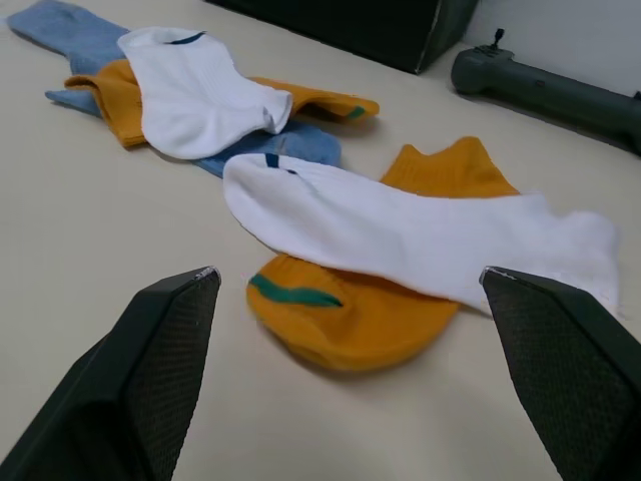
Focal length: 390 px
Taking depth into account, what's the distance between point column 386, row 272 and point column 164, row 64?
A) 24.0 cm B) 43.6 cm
A)
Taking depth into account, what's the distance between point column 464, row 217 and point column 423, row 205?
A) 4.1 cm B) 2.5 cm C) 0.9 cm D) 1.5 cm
B)
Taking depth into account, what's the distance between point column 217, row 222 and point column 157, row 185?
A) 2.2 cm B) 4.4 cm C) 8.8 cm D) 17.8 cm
B)
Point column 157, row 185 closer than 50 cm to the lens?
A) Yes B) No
A)
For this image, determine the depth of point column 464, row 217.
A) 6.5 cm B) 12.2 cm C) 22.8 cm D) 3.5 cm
C)
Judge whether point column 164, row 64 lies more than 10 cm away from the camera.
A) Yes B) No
A)
